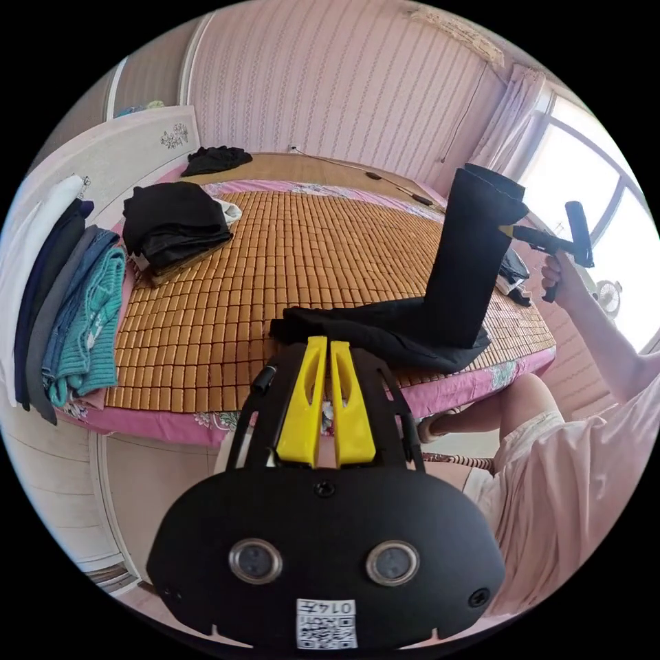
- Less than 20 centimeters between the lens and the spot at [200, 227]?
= No.
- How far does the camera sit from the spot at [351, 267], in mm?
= 488
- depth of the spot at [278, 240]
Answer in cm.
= 48.1
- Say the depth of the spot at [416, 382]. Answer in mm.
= 351
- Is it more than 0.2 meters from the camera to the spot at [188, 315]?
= Yes.
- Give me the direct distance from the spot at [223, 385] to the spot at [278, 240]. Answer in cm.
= 39.9
